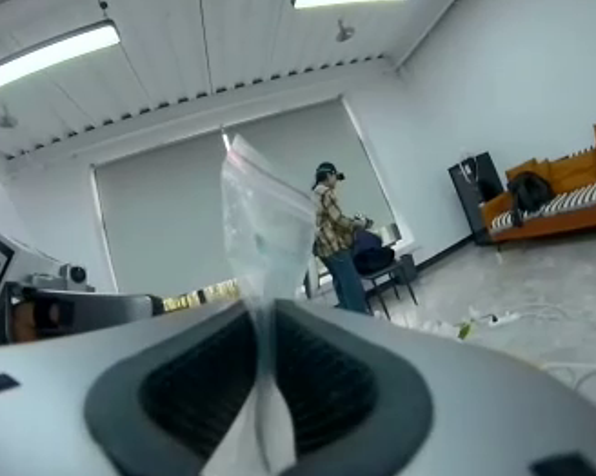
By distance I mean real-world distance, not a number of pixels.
- the spot at column 482, row 19 / the spot at column 331, row 233 distance: 3.10 m.
- the spot at column 220, row 278 distance from lens: 3.47 m.
- the spot at column 466, row 271 distance from lens: 2.95 m.
- the spot at column 97, row 138 depth estimate: 2.84 m.
- the spot at column 520, row 111 depth: 2.49 m.
- the spot at column 331, row 233 camera distance: 2.76 m.
- dist the spot at column 466, row 271 to the spot at column 367, row 278: 1.17 m.
